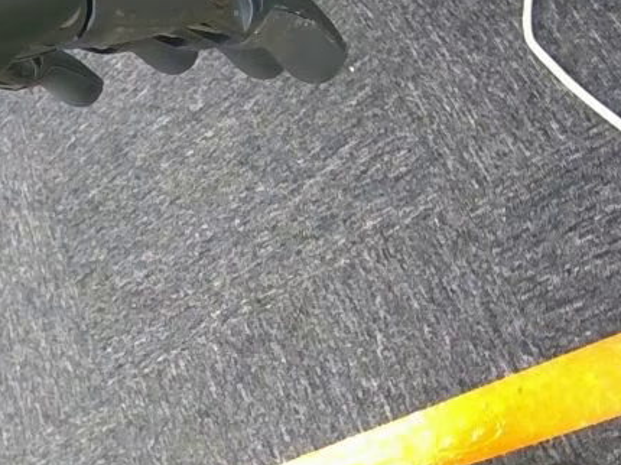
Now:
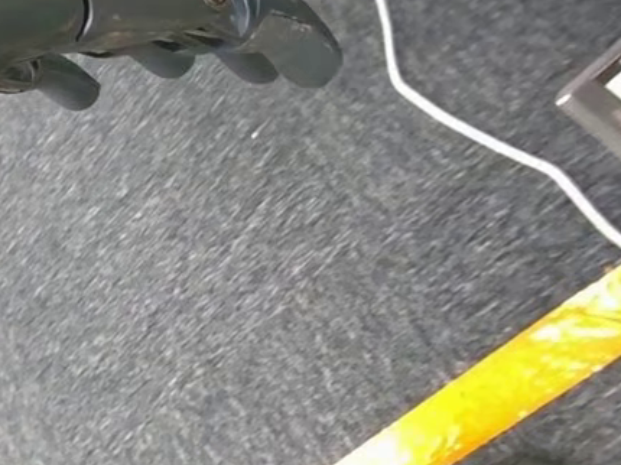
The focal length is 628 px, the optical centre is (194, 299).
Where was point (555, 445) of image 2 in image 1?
[609, 462]
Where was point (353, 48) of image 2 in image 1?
out of view
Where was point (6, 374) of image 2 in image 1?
[47, 272]
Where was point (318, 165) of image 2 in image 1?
[417, 115]
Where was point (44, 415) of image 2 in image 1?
[79, 319]
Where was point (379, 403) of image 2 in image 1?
[428, 380]
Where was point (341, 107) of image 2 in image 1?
[456, 55]
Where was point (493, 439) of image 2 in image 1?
[543, 442]
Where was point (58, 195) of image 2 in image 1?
[128, 96]
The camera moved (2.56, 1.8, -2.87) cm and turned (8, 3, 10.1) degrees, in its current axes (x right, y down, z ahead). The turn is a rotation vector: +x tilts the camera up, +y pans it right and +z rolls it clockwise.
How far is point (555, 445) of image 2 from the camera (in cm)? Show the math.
In image 1: (609, 462)
Lens distortion: too large to triangulate
Depth by eye ≈ 50.7 cm
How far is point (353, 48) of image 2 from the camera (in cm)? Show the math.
In image 1: out of view, so can't triangulate
Depth by eye ≈ 65.7 cm
